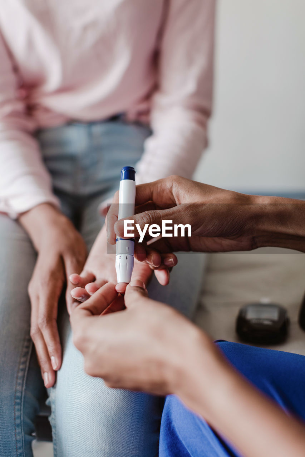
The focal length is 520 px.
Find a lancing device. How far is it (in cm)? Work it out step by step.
Position in the image: (125, 212)
Edge pixels: (123, 282), (128, 166)
Size in pixels = √((128 - 123)² + (282 - 166)²) = 116 px
Real size ≈ 10.4 cm
Distance from the camera = focal length · real size / size in pixels = 520 · 10.4 / 116 = 46.6 cm
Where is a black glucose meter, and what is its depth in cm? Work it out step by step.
Position in the image: (262, 323)
Edge pixels: (236, 322), (289, 324)
Size in pixels = √((289 - 236)² + (324 - 322)²) = 53 px
Real size ≈ 5.4 cm
Distance from the camera = focal length · real size / size in pixels = 520 · 5.4 / 53 = 53.0 cm
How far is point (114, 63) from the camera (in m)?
0.661
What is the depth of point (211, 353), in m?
0.330
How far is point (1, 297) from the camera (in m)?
0.491
